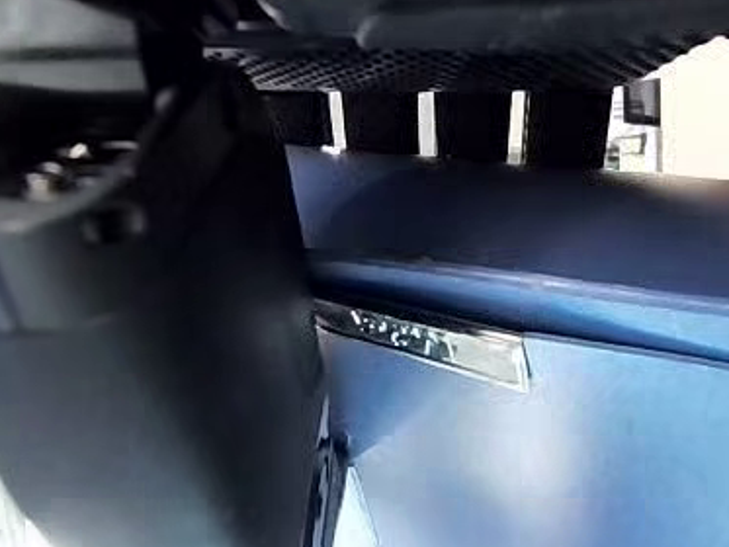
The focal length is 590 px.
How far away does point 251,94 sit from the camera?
0.196 feet

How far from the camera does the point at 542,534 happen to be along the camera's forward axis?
87 millimetres

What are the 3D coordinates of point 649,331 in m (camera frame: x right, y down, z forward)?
(0.032, 0.006, 0.065)

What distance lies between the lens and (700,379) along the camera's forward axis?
0.210 ft

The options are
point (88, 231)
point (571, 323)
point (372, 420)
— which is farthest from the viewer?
point (372, 420)

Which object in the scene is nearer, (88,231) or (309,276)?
(88,231)

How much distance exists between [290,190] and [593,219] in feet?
0.130

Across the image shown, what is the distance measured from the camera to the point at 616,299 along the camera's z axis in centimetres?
6.6

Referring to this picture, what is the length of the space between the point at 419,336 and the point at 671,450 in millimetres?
33

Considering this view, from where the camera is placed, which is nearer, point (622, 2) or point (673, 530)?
point (622, 2)

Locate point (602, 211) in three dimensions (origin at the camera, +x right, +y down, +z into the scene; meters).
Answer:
(0.032, -0.008, 0.077)

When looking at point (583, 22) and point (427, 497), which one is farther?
point (427, 497)

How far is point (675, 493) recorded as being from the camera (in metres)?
0.073

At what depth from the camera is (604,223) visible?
75 millimetres

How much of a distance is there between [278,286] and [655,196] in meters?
0.051

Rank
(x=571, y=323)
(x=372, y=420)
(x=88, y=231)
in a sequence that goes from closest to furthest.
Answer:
(x=88, y=231) < (x=571, y=323) < (x=372, y=420)

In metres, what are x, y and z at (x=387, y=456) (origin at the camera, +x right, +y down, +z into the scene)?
(0.004, 0.028, 0.093)

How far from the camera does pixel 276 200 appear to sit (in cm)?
6.6

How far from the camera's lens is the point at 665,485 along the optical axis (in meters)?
0.073

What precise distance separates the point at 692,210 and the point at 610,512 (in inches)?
1.63

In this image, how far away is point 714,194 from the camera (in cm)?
7.4

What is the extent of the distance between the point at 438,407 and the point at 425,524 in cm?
2.6

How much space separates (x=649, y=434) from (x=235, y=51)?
0.065m
